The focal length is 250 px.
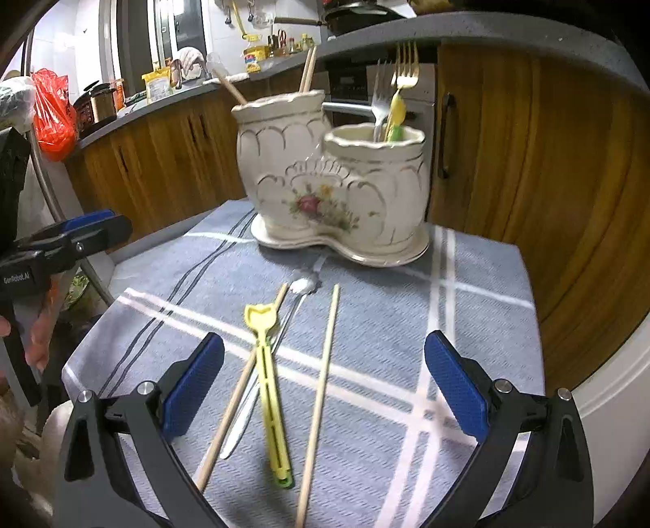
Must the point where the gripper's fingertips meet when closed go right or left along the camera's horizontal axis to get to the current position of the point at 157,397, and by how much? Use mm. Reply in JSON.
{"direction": "left", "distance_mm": 56}

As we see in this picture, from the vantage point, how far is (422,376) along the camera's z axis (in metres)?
0.15

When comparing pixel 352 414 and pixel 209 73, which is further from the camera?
pixel 209 73

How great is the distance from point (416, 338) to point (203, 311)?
0.608 ft

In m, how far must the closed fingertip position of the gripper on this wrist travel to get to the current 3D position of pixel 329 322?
0.06

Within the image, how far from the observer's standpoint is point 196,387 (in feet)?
0.26

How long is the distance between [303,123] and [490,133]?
0.923 feet

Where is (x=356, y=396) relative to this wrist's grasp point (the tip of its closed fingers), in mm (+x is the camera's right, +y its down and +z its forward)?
(21, 48, 16)

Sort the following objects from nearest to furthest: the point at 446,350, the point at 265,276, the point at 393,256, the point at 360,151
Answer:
1. the point at 446,350
2. the point at 360,151
3. the point at 393,256
4. the point at 265,276

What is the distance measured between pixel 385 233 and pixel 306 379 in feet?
0.41

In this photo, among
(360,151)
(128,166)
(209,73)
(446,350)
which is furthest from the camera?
(209,73)

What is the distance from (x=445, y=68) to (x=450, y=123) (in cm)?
9.8

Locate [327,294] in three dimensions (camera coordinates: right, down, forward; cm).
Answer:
(0.4, 2.4, 21.6)

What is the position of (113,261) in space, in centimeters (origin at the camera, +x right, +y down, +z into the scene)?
(-130.1, -3.1, 115.5)

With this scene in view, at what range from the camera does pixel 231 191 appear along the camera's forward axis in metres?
1.30

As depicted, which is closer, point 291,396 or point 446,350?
point 446,350

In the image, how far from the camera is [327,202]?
0.20 metres

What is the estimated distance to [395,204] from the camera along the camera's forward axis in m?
0.17

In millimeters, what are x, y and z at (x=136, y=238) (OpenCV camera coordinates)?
(-1091, -163, 1165)

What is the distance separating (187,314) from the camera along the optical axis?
20.8 centimetres

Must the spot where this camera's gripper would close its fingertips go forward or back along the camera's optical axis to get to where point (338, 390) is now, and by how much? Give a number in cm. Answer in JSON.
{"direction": "forward", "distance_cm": 2.1}

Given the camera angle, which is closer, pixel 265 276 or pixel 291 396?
pixel 291 396

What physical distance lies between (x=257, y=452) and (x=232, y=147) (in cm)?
134.3

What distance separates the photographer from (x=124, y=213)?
1.04 meters

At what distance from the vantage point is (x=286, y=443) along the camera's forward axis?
124 millimetres

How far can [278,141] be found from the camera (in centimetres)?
17.5

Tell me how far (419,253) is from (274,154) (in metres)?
0.15
